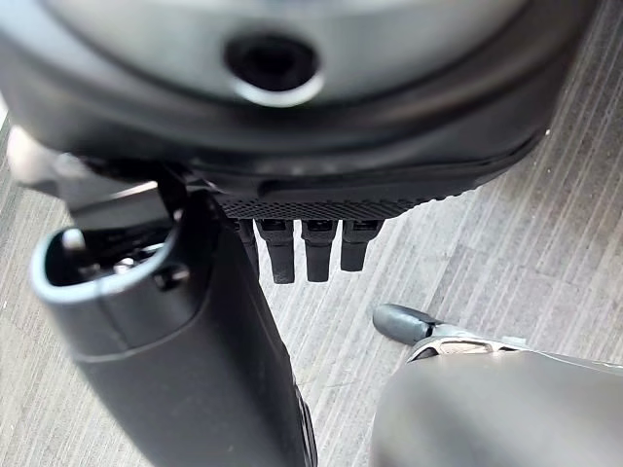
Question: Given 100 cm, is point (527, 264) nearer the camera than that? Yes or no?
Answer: Yes

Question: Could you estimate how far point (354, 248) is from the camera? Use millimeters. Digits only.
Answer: 153

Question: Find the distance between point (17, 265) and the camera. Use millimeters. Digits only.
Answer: 769

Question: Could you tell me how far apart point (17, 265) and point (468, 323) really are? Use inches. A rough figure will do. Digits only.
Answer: 43

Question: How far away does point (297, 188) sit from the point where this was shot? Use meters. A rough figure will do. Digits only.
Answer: 0.07

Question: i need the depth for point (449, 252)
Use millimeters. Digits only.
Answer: 546

